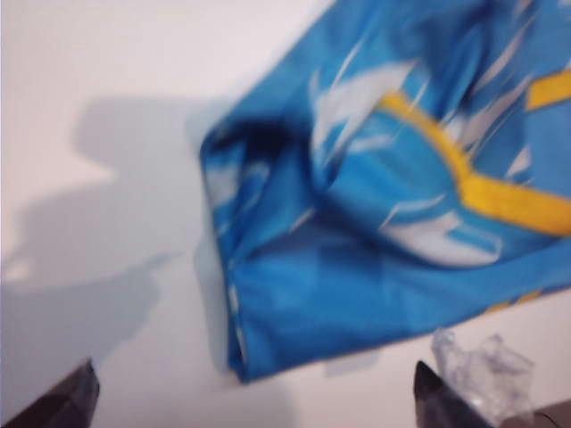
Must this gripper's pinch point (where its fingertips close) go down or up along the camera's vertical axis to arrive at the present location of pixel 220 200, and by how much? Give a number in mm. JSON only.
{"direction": "up", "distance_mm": 45}

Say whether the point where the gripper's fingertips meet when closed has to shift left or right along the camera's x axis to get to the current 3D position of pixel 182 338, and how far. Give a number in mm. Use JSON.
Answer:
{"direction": "left", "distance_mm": 42}

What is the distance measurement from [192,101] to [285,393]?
15.2cm

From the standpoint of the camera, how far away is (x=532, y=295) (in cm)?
26.6

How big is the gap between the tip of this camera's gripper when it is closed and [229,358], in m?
0.111

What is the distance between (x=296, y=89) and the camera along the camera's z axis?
204 millimetres

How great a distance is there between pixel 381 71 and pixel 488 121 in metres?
0.076

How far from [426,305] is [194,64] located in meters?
0.180

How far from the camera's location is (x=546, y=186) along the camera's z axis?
0.870 feet

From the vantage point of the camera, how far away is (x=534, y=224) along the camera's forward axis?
25.8cm

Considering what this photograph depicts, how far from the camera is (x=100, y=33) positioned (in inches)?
6.96

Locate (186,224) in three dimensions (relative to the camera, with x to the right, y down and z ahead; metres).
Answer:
(-0.050, 0.004, 0.188)

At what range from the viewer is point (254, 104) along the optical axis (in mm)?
198

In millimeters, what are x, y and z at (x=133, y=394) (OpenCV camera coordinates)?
(-71, 80, 182)

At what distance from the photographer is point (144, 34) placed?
0.183 m

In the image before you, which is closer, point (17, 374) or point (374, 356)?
point (17, 374)

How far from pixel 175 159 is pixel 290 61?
7.7cm

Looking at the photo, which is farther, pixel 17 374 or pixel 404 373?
pixel 404 373

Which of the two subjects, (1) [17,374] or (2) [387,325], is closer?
(1) [17,374]

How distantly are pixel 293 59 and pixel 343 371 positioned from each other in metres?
0.167

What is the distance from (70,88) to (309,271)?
5.39 inches

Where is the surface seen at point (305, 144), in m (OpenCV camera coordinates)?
(0.006, -0.035, 0.198)

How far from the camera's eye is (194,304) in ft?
0.627

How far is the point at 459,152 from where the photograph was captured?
0.242m

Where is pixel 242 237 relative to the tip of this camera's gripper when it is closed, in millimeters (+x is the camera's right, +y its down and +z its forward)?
(-15, -27, 100)
